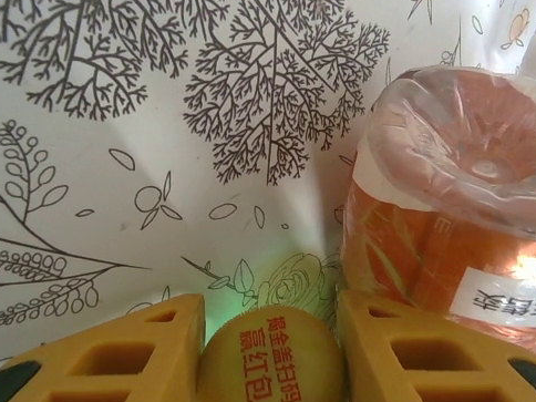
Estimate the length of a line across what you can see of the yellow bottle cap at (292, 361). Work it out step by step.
True span ≈ 2.7 cm
Opposite edges: (201, 361), (342, 361)
Span in the image = 342 − 201 = 141 px
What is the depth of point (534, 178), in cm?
8.1
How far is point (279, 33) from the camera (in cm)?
9.2
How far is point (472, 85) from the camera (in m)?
0.100
